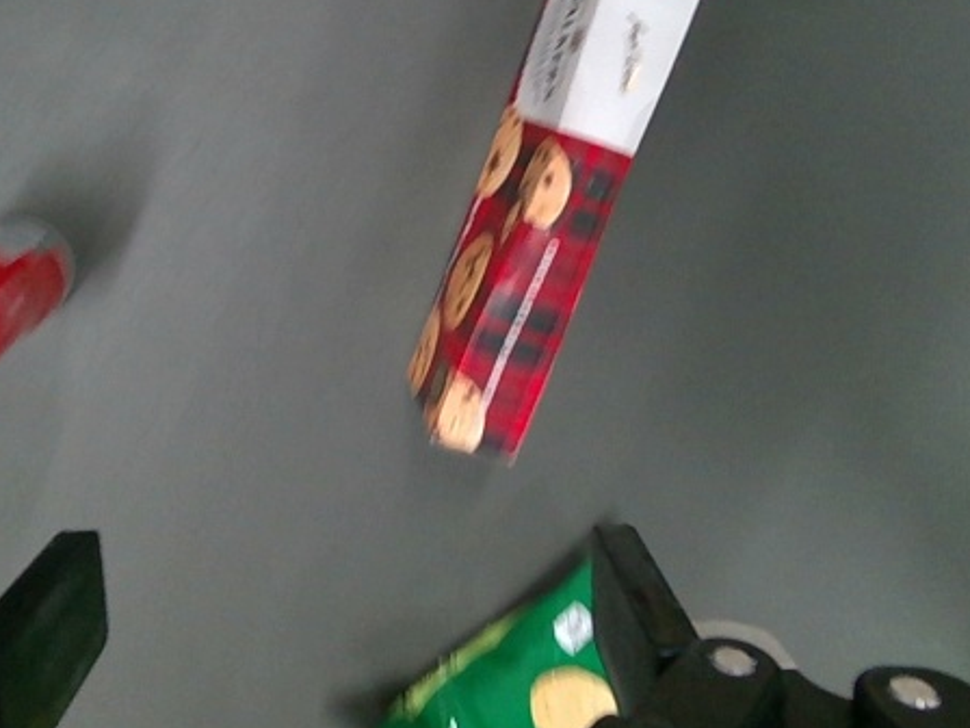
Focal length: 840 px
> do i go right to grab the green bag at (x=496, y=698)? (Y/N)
Y
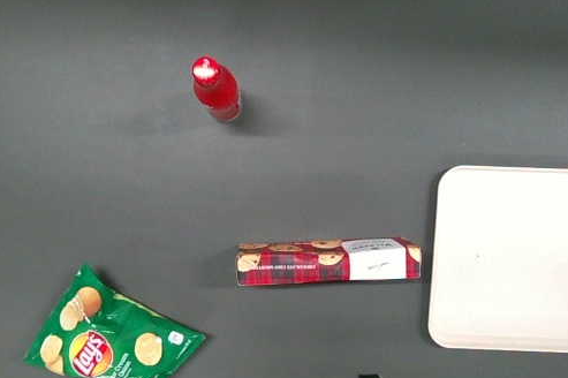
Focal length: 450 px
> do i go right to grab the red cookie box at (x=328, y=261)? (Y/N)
Y
